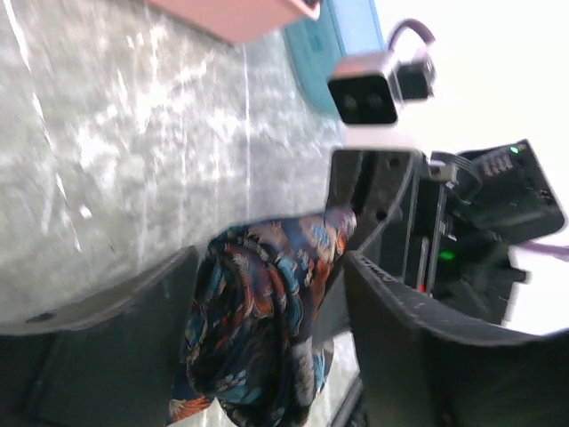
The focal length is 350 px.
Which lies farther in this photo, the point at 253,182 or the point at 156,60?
the point at 253,182

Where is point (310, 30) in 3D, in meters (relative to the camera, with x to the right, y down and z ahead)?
(0.038, -0.257, 0.481)

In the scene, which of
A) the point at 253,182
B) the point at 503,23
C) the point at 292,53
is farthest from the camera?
the point at 503,23

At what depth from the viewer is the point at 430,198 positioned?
21.1 centimetres

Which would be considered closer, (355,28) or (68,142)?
(68,142)

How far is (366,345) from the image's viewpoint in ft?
0.354

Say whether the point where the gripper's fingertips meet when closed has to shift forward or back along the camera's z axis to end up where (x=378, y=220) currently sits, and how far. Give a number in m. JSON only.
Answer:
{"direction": "forward", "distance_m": 0.045}

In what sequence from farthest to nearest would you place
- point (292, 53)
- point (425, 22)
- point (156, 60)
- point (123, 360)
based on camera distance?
point (425, 22)
point (292, 53)
point (156, 60)
point (123, 360)

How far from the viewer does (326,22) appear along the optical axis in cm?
54.7

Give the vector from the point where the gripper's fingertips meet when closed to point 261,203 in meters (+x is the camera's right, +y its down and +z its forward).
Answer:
(-0.014, -0.029, 0.175)

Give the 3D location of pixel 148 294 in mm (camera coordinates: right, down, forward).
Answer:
(-37, 22, 96)

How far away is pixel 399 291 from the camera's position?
0.098 meters

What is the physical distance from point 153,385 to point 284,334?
48 mm

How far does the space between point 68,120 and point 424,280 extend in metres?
0.222

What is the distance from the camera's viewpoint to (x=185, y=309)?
0.130 m

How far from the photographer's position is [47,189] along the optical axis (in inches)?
6.62

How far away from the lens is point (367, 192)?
20.9 centimetres

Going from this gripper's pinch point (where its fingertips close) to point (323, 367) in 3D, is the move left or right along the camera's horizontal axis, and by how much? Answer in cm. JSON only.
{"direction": "right", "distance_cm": 2.5}

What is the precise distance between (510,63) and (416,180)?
55.3cm

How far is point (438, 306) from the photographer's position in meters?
0.088

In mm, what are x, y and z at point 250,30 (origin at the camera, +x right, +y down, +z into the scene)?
(-29, -161, 300)

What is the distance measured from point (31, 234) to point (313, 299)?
0.132 m

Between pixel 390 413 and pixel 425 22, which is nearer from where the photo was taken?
pixel 390 413

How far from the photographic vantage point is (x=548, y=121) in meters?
0.578

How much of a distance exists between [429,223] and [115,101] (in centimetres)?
20.5

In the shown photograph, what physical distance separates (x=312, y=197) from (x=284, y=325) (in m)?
0.300

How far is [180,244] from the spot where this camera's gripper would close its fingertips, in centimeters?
10.4
